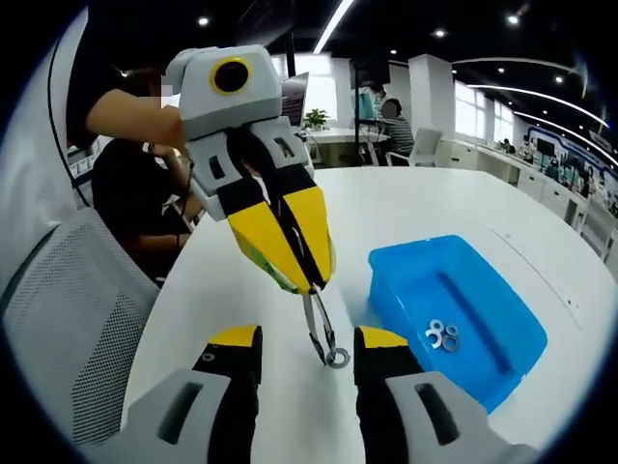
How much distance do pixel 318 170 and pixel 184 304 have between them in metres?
0.551

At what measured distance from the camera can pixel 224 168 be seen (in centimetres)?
10.8

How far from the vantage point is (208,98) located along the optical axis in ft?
0.328

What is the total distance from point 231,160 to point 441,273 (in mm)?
241

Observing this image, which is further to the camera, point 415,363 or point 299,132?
point 299,132

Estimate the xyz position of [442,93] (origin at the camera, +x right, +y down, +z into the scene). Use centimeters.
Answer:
(261.7, -281.0, 262.6)

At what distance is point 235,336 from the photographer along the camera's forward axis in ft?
0.283

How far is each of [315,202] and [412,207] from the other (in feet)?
1.133

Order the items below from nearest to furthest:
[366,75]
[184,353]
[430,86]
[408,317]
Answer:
1. [408,317]
2. [184,353]
3. [366,75]
4. [430,86]

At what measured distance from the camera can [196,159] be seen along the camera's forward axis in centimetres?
11.1

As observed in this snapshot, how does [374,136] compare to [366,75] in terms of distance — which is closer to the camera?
[366,75]

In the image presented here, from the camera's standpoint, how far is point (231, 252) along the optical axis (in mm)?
281

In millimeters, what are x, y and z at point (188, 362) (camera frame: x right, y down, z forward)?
(-111, 116, 135)

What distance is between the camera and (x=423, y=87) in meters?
2.734

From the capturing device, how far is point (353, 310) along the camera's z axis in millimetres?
187

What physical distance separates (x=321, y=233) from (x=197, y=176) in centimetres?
8.0

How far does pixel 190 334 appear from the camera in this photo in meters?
0.162

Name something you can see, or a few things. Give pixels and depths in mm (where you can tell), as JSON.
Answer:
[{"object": "bench", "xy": [435, 208], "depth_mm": 369}, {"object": "blue container", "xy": [484, 289]}]
